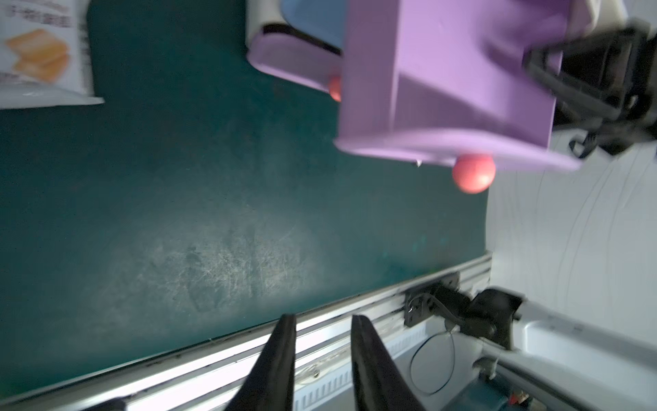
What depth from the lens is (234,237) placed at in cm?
24.7

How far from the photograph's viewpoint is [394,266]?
1.343ft

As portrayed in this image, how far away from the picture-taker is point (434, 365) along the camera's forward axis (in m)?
0.52

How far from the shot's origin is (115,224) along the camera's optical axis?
7.50 inches

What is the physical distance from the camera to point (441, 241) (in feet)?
1.63

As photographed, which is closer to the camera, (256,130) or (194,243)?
(194,243)

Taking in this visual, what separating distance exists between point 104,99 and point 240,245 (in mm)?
161

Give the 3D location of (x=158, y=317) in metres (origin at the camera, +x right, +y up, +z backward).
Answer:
(-0.156, -0.102, -0.215)

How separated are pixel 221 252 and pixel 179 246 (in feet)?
0.12

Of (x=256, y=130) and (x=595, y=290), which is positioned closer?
(x=256, y=130)

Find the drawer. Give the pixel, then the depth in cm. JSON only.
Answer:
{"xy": [462, 71], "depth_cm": 16.3}

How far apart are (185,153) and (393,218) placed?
1.029 ft

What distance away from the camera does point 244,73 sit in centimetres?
23.7

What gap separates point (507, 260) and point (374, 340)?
76.2 cm

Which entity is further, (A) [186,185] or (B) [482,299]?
(B) [482,299]

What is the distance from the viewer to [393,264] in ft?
1.34

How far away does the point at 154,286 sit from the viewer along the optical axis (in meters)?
0.21

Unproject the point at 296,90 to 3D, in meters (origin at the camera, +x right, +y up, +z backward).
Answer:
(-0.033, 0.122, -0.271)
